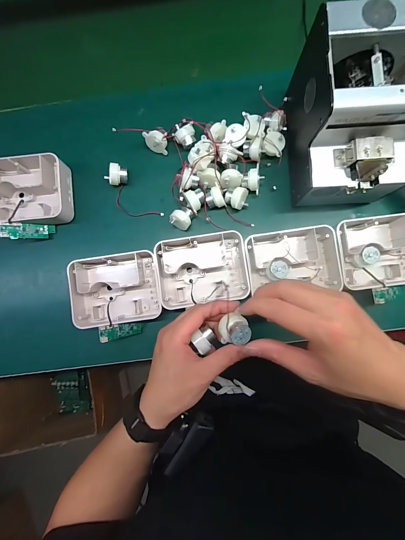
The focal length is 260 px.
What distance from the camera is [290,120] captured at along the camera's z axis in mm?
388

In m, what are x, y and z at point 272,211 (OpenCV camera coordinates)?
(0.111, -0.093, 0.407)

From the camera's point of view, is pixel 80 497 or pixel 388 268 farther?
pixel 388 268

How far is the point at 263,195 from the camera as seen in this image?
40.5 cm

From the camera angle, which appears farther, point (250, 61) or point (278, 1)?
point (250, 61)

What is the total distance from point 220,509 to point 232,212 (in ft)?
1.569

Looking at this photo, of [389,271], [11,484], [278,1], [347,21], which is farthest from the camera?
[11,484]

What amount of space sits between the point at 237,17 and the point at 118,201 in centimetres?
68.8

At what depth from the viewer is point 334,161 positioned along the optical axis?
1.069 feet

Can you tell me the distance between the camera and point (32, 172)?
41.5cm

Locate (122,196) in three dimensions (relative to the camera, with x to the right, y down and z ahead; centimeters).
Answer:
(-13.0, -12.0, 41.6)

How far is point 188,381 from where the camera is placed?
0.871ft

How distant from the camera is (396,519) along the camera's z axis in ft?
1.118

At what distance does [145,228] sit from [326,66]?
304 millimetres

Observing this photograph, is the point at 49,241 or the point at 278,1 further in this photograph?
the point at 278,1

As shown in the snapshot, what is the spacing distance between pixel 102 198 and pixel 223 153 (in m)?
0.204

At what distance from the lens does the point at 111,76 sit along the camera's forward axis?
68.9 cm

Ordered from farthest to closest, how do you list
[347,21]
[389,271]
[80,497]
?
[389,271] > [80,497] > [347,21]

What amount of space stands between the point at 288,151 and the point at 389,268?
0.768ft

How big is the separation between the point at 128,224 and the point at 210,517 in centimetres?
48.5

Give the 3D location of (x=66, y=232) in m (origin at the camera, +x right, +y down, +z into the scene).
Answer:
(-0.220, -0.061, 0.415)

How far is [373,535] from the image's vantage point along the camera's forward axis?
0.349 metres

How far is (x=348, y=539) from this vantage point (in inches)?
14.24
